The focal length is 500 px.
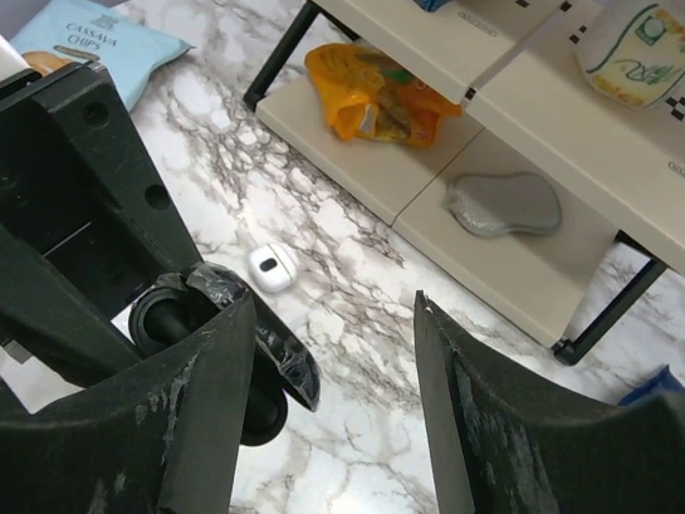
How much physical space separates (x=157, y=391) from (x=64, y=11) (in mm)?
706

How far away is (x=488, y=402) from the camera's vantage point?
0.072 meters

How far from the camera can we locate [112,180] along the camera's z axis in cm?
16.1

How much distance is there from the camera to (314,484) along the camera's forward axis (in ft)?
1.510

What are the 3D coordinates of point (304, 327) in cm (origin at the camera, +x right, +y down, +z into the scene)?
(-4.0, 7.5, 52.9)

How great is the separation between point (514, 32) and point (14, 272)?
18.42 inches

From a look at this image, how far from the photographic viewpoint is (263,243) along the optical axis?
565mm

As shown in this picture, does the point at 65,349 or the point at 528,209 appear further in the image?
the point at 528,209

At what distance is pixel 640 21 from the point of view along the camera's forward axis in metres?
0.393

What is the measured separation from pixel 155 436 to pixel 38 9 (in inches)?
30.35

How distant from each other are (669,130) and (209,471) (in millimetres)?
508

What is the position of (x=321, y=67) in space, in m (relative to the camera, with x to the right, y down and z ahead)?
(-0.027, -0.238, 0.612)

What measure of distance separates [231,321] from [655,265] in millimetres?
534

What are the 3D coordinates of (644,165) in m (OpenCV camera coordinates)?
(0.260, -0.079, 0.414)

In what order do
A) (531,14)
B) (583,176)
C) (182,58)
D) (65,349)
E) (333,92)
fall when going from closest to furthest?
(65,349)
(583,176)
(531,14)
(333,92)
(182,58)

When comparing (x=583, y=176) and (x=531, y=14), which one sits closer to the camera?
(x=583, y=176)

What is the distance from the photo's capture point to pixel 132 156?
0.538 ft

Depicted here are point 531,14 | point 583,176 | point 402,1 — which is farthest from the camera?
point 531,14

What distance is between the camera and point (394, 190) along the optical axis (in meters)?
0.604

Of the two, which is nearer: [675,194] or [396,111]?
[675,194]

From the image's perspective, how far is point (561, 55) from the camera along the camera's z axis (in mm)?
464

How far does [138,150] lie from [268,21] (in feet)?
2.156

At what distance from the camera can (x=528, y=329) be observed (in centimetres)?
55.7
